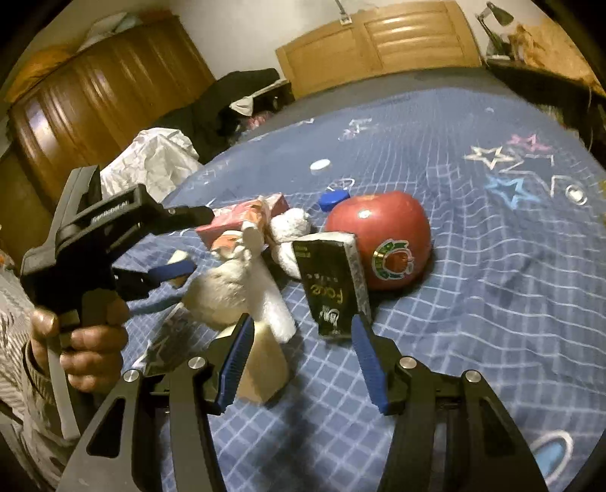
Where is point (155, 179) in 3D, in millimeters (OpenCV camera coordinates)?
(-893, -480, 1156)

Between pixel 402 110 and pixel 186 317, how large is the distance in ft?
2.137

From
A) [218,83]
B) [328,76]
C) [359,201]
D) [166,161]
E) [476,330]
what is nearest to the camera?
[476,330]

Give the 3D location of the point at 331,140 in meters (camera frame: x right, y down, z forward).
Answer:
(0.068, -0.279, 0.504)

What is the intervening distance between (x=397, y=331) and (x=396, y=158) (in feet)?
0.905

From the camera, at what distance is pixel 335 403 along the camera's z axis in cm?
12.3

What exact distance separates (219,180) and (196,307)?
618mm

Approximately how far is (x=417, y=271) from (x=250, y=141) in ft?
3.445

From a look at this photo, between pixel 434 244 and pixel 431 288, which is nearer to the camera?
pixel 431 288

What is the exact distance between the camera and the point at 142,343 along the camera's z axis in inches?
9.73

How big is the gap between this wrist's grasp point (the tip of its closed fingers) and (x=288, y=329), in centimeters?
4.9

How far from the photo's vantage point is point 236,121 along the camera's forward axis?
1.496m

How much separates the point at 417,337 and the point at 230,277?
137 millimetres

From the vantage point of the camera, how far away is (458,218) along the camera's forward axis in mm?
178

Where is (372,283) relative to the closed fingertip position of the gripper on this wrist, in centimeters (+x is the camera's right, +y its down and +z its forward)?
(4.8, -1.9, 2.8)

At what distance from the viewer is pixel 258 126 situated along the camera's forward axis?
4.660 feet

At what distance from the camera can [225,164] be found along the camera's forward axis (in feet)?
2.736

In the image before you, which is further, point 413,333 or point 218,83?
point 218,83

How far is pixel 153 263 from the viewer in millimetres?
435

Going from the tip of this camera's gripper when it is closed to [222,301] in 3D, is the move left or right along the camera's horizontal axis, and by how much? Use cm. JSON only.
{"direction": "left", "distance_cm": 5.9}

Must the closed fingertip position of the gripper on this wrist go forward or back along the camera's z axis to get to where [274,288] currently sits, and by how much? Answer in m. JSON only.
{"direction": "forward", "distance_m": 0.061}

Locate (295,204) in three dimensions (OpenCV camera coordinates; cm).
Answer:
(-1.0, -8.0, 34.0)

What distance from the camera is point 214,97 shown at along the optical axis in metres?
1.468

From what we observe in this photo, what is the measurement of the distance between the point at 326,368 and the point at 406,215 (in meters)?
0.114

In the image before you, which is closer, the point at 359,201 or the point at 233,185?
the point at 359,201

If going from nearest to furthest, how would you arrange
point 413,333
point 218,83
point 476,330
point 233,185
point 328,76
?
point 476,330
point 413,333
point 233,185
point 328,76
point 218,83

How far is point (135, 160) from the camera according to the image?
3.456ft
